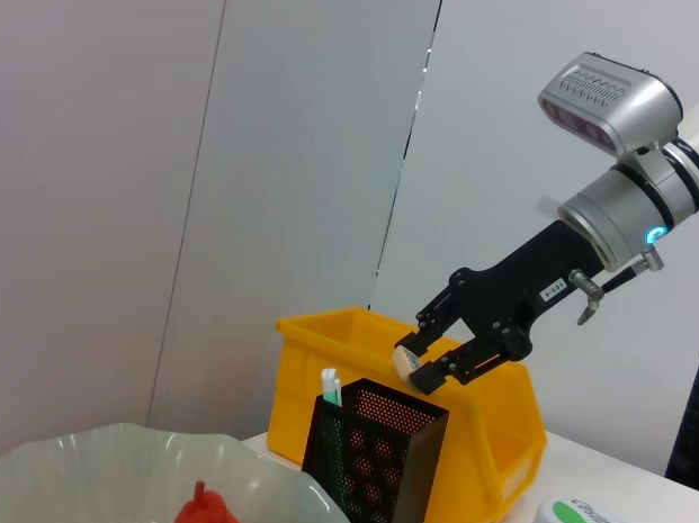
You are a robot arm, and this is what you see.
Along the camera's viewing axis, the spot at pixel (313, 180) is 71.5 centimeters out.
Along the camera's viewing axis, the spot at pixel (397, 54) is 80.9 centimeters out.
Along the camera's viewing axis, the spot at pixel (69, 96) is 43.6 centimeters out.
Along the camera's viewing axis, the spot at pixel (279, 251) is 69.3 centimeters out.
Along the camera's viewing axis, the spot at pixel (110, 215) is 49.1 centimeters out.
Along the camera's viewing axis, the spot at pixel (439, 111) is 88.2 centimeters out.
